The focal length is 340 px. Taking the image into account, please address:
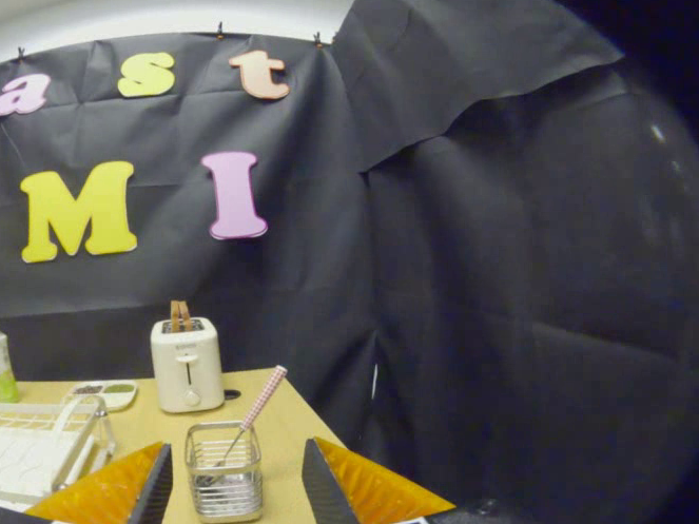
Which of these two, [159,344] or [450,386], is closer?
[159,344]

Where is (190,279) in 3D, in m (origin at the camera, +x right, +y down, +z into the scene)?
(-0.437, 0.051, 0.866)

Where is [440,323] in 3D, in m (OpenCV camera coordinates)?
(0.235, 0.162, 0.824)

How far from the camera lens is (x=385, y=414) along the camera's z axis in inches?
40.48

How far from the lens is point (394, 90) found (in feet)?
2.87

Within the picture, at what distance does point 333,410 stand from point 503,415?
2.113 ft

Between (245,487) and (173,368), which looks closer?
(245,487)

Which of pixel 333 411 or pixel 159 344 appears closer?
pixel 159 344

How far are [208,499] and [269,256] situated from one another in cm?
83.8

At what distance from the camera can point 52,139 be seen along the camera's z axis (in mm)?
667

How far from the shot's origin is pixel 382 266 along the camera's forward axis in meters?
1.09

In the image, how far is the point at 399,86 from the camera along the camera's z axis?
851 millimetres

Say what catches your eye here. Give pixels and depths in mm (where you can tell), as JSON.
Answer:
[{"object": "toaster", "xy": [188, 365], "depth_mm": 517}, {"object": "spoon", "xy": [253, 413]}, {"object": "wire basket", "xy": [225, 473]}]

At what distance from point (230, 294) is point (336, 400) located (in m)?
0.54

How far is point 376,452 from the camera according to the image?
1.03 m

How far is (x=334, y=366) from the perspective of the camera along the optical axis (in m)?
1.06

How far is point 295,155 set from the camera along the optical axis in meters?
1.07

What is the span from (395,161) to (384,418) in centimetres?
92.0
